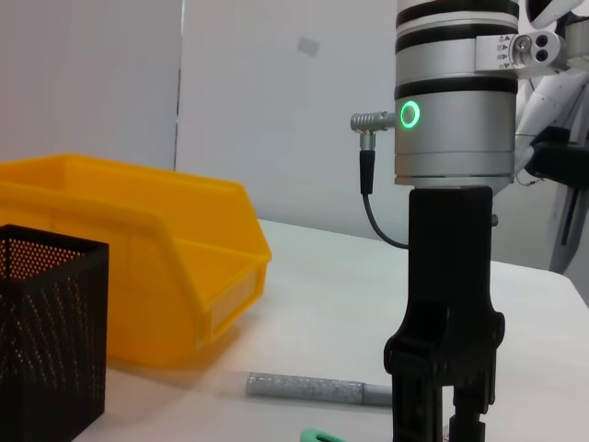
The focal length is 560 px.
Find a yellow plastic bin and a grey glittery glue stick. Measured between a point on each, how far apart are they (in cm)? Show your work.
Yellow plastic bin: at (139, 277), depth ≈ 38.6 cm
Grey glittery glue stick: at (317, 389), depth ≈ 38.6 cm
Offset across the image ≈ 14.5 cm
Depth offset = 38.6 - 38.6 = 0.0 cm
Distance = sqrt(offset across the image^2 + depth offset^2) = sqrt(14.5^2 + 0.0^2) = 14.5 cm
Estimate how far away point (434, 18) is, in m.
0.241
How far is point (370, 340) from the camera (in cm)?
49.4
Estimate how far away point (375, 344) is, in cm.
48.6
